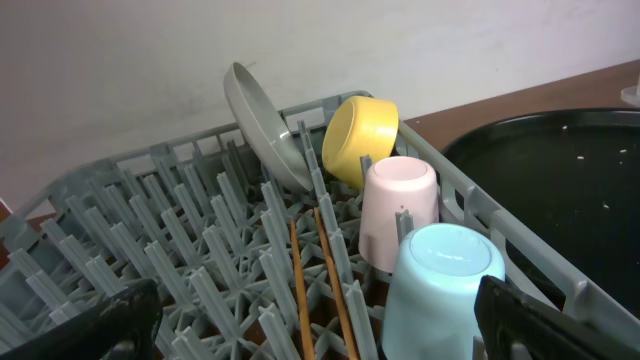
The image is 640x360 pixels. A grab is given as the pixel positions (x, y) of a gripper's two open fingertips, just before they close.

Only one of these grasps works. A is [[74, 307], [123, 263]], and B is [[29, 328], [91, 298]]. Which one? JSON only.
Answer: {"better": "A", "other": "misses"}

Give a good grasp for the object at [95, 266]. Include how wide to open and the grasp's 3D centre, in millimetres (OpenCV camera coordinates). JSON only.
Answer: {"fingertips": [[81, 303], [122, 263]], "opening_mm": 48, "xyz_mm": [-204, 96, 302]}

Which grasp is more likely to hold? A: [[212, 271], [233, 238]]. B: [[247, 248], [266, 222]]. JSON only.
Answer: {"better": "A", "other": "misses"}

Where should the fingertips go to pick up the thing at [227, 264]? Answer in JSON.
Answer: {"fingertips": [[191, 274], [246, 235]]}

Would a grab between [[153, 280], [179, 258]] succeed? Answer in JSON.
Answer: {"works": true}

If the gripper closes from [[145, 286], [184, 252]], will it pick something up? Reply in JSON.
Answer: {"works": true}

